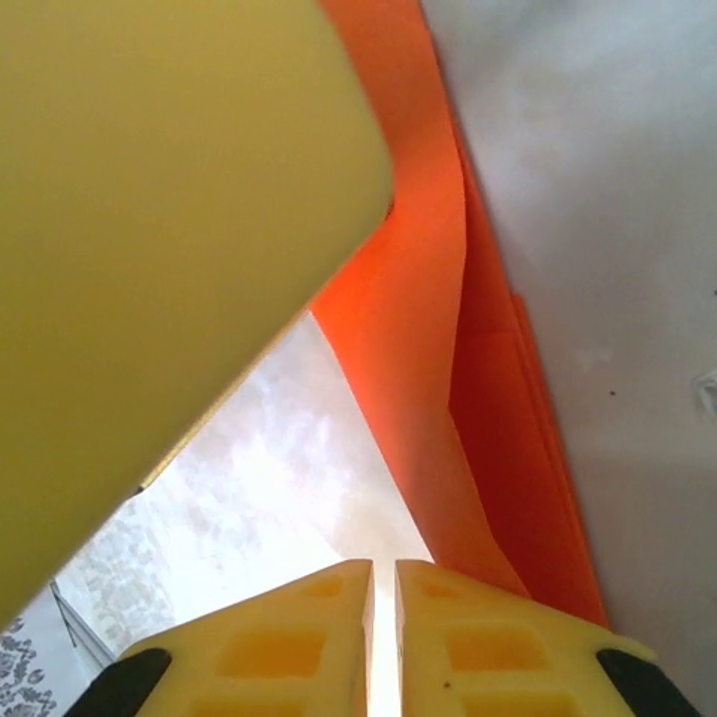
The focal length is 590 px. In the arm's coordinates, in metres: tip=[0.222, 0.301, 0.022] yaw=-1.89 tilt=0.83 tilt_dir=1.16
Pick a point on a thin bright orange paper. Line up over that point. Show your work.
Thin bright orange paper: at (423, 321)
Where the gripper would land: (431, 556)
Gap right in the image ≈ -0.004 m
Gap up in the image ≈ 0.041 m
Image right, in the arm's axes = (cos(yaw), sin(yaw)) = (cos(-1.89), sin(-1.89)) = (-0.314, -0.949)
Image up, in the arm's axes = (-sin(yaw), cos(yaw)) = (0.949, -0.314)
Move = gap right × image right + gap up × image up = -0.004 × (-0.314, -0.949) + 0.041 × (0.949, -0.314) = (0.040, -0.009) m
Target = tip + move = (0.222, 0.301) + (0.040, -0.009) = (0.262, 0.292) m
Distance to move = √(0.040² + (-0.009)²) = 0.041 m
Already lined up (within 0.02 m)? 0.041 ≥ 0.02, so no
